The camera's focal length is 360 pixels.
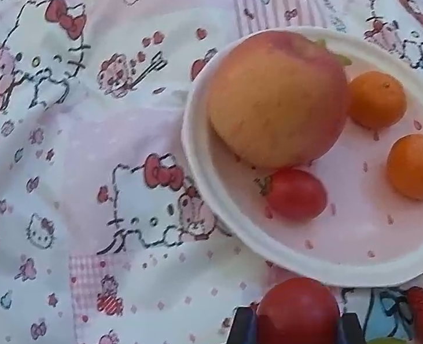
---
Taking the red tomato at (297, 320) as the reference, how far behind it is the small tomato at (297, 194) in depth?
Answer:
8.3 centimeters.
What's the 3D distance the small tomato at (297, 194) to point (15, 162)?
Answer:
16.3 centimeters.
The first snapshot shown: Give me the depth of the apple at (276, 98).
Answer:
16.8 centimeters.
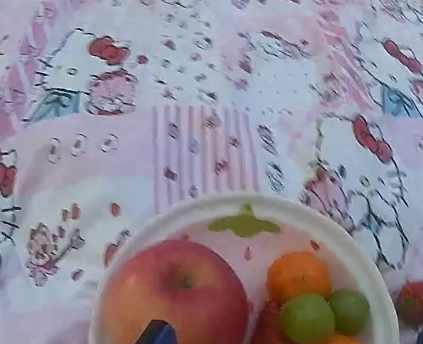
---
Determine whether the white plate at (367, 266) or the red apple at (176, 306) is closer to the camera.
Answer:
The red apple.
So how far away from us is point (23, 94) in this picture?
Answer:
29.4 centimeters.
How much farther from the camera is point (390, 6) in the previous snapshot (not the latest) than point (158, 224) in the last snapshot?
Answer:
4.2 centimeters.
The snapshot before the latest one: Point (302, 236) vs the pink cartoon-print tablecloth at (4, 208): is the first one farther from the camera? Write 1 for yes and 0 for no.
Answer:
1
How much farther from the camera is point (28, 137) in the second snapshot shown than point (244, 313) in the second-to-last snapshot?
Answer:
15.6 centimeters.
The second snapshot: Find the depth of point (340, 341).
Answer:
18.4 centimeters.
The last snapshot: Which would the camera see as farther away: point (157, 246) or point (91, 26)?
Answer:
Point (91, 26).
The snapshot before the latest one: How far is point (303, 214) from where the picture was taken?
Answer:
19.4 centimeters.
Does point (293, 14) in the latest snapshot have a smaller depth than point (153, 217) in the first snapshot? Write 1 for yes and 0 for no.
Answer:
0
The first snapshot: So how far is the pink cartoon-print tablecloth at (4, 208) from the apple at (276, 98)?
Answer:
15.3 centimeters.
